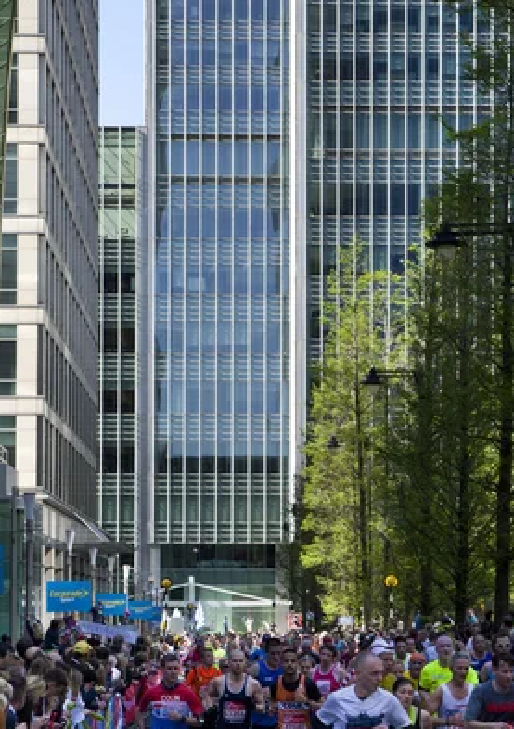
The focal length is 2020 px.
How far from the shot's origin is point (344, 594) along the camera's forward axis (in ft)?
243

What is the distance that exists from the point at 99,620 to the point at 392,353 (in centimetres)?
1781

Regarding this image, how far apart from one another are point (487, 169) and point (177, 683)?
12.9 m

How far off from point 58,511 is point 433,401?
36.8 metres

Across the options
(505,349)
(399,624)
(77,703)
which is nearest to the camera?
(77,703)

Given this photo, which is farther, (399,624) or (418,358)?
(399,624)

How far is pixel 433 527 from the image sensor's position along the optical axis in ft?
142

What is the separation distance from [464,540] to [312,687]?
22430mm

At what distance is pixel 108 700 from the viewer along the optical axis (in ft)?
77.4

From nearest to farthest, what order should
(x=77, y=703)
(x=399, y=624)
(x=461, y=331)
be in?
(x=77, y=703)
(x=461, y=331)
(x=399, y=624)

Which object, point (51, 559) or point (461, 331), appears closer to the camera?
point (461, 331)

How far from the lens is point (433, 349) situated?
43.2m

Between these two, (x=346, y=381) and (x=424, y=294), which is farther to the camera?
(x=346, y=381)

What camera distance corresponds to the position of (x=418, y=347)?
46883 mm

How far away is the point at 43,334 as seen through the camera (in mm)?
71064

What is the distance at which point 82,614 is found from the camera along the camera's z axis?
76.3 meters

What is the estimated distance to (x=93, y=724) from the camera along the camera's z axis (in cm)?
2078

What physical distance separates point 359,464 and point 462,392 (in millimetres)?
28236

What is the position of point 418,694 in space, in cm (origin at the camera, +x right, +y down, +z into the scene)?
(143, 292, 1778)

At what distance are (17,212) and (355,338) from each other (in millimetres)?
12239

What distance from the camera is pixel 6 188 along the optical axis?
69.2 m

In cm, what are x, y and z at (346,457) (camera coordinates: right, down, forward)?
(299, 311, 6777)

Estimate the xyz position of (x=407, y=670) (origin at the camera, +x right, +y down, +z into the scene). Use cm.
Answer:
(182, 371, 2441)
